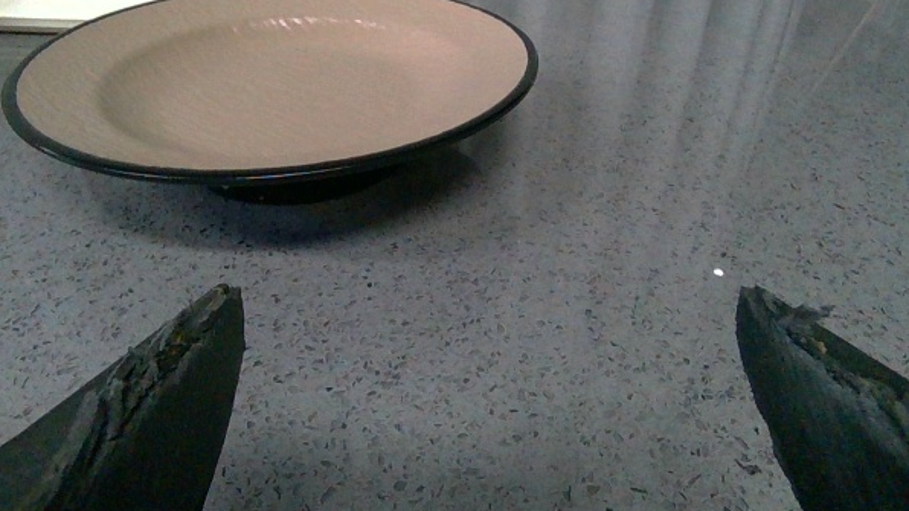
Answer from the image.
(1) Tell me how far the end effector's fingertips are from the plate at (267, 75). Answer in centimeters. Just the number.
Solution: 25.2
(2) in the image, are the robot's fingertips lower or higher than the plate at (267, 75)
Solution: lower
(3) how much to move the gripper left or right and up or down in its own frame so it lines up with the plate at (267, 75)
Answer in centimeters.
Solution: left 9.4; down 5.0
